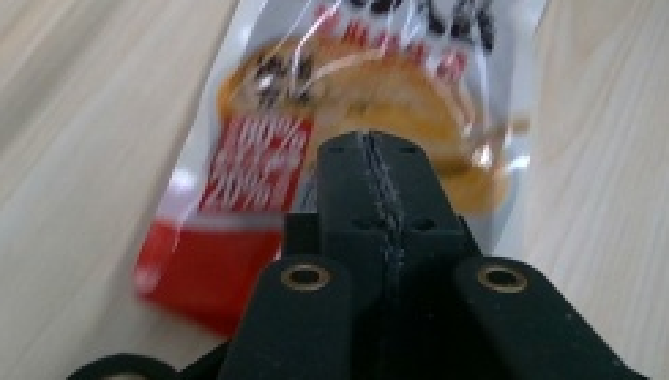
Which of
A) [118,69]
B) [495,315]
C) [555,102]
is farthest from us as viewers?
[555,102]

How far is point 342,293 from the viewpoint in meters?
0.067

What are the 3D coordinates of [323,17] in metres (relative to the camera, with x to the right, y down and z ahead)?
(-0.003, -0.048, 0.162)

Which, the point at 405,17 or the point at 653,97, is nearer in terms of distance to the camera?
the point at 405,17

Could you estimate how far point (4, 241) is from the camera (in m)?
0.138

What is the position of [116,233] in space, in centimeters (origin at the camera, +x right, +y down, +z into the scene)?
(-5.4, 1.1, 14.4)

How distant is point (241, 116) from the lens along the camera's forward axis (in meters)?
0.150

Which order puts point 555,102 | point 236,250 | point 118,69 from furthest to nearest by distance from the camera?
point 555,102
point 118,69
point 236,250

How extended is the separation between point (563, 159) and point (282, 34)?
0.091 metres

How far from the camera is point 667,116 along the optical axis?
193 mm

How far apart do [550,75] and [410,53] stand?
55 millimetres

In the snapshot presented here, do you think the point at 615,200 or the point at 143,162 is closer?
the point at 143,162

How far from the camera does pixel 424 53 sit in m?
0.163

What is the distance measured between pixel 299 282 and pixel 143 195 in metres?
0.090

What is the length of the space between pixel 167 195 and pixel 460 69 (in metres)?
0.086

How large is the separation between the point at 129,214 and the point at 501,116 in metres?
0.104

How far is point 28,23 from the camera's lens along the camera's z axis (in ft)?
0.516

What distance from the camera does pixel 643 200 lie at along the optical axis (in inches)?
7.09

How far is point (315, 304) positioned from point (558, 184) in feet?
0.426

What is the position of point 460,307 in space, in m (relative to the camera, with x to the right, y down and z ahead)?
(0.014, 0.013, 0.069)

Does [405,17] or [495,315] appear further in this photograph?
[405,17]

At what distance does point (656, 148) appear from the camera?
0.616ft

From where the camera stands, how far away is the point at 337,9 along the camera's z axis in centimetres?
16.3
